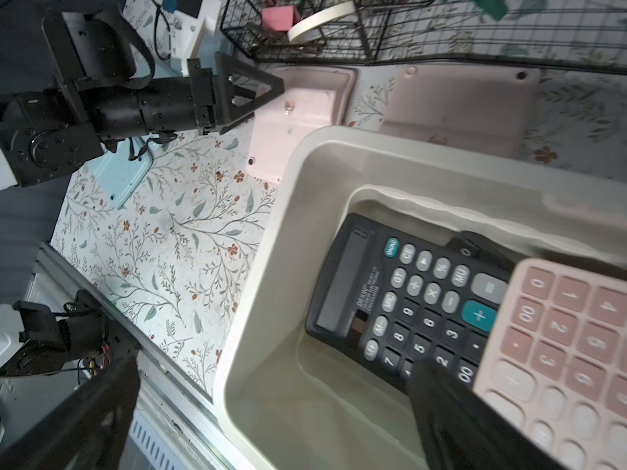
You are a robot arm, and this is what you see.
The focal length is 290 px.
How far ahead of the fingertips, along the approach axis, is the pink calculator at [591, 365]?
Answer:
about 5.4cm
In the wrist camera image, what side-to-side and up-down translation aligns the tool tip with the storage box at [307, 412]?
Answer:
right: 2.5cm; down: 16.0cm
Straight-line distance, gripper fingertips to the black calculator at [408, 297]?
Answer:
about 19.6cm
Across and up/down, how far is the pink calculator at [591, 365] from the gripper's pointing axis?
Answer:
right: 18.7cm; down: 6.8cm
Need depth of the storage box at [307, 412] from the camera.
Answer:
about 23.8cm
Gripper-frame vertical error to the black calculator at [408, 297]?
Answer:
down: 9.1cm
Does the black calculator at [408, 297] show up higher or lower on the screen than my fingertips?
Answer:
higher
